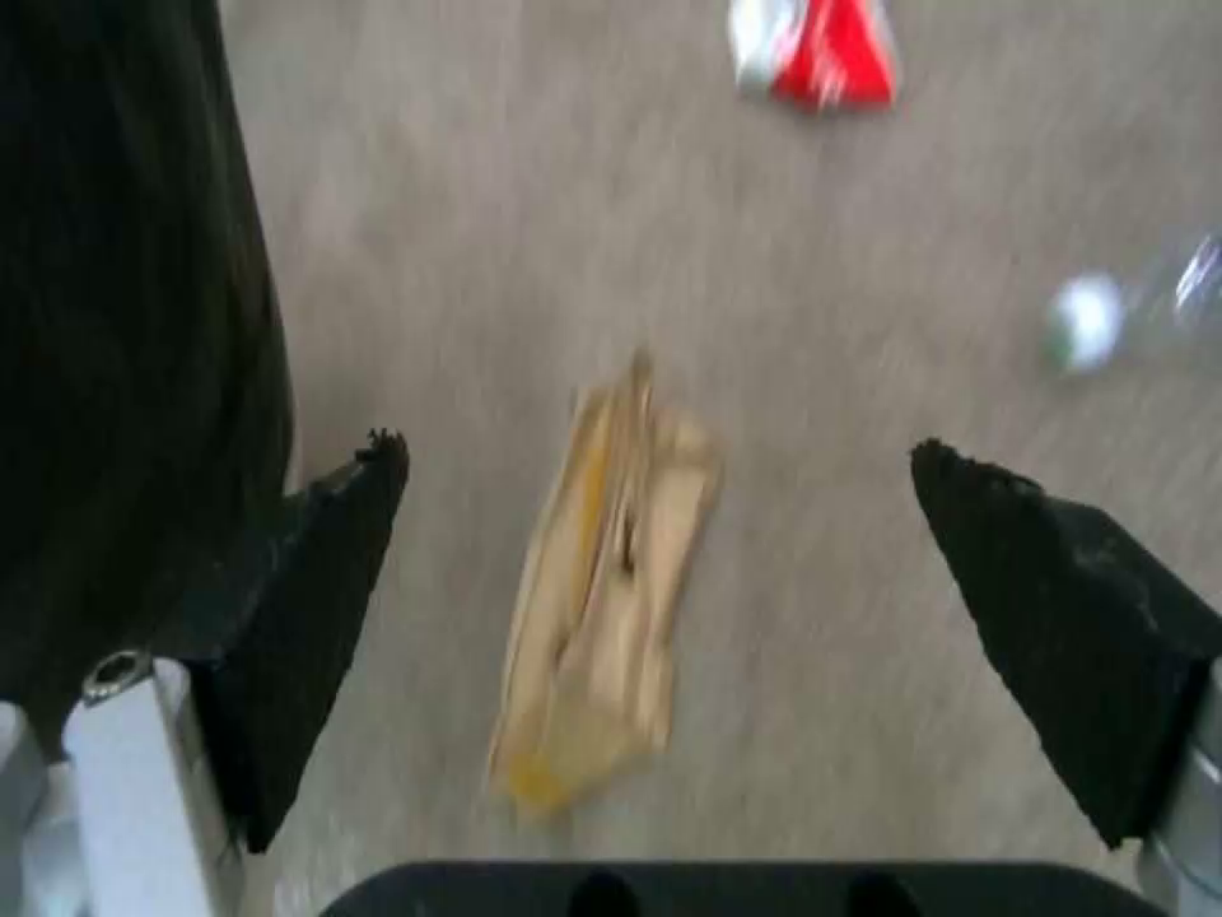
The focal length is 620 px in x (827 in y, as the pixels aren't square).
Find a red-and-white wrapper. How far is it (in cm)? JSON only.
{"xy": [816, 52], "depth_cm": 42.6}
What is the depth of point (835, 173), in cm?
40.3
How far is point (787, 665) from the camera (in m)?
0.31
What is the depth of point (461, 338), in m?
0.42
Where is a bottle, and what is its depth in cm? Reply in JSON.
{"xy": [1101, 316], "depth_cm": 31.3}
